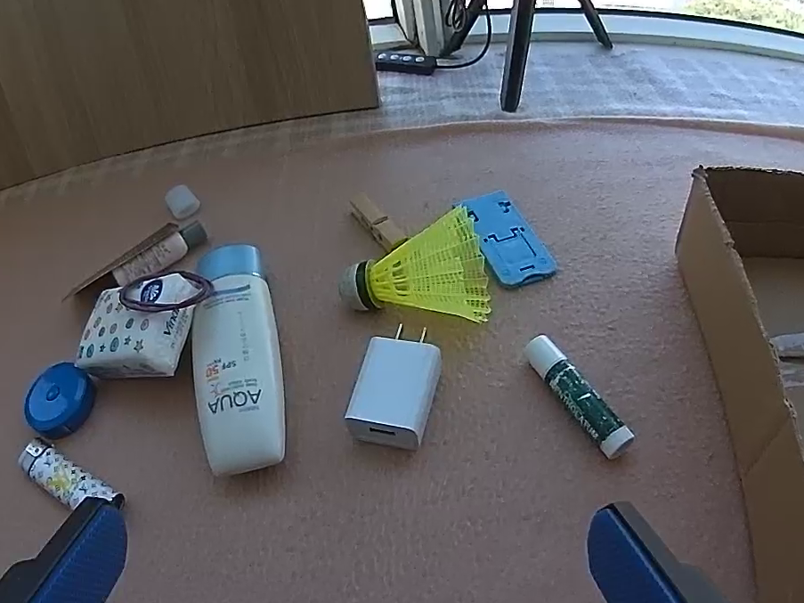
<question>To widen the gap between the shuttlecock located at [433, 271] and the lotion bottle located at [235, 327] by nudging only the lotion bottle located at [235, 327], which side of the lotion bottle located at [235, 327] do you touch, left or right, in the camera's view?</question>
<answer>right</answer>
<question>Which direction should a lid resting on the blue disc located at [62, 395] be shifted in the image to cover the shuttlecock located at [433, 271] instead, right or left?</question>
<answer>right</answer>
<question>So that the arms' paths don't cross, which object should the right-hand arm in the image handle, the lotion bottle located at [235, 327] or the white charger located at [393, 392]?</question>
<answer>the white charger</answer>
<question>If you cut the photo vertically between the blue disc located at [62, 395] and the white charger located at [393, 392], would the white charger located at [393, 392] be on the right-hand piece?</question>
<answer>yes</answer>
